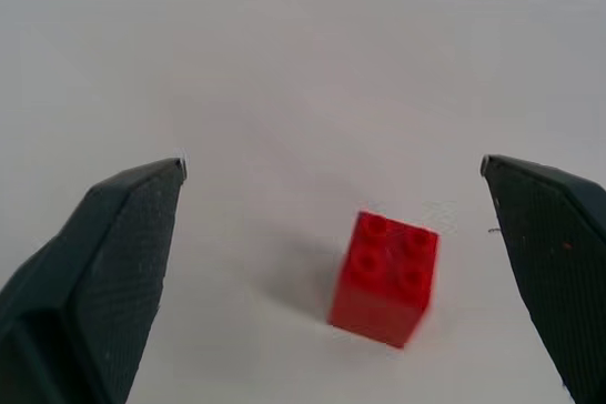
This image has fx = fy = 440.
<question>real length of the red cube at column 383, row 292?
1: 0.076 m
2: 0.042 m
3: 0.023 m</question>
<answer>2</answer>
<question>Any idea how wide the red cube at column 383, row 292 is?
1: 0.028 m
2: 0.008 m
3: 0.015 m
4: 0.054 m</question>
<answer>1</answer>
